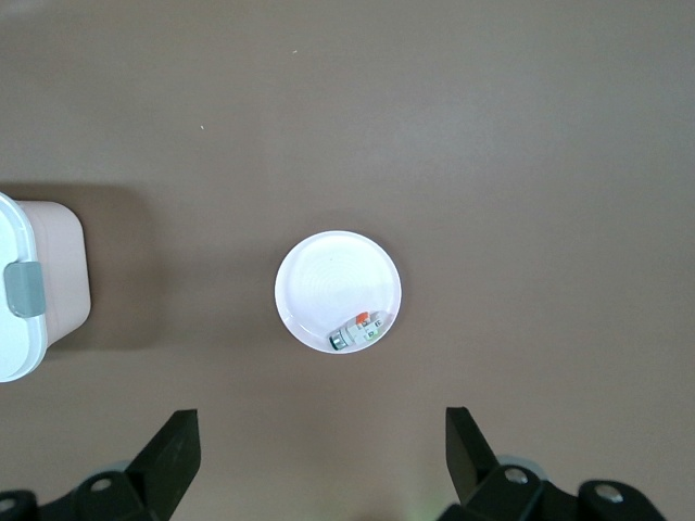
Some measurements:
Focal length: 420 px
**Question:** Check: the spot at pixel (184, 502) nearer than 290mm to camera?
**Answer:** No

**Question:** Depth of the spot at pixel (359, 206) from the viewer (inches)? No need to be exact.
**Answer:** Close to 24in.

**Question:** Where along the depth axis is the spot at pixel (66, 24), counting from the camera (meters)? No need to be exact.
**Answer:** The camera is 0.58m from the spot at pixel (66, 24).

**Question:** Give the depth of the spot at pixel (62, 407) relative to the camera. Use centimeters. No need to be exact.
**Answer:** 68cm or so.

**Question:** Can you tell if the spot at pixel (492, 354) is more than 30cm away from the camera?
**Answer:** Yes

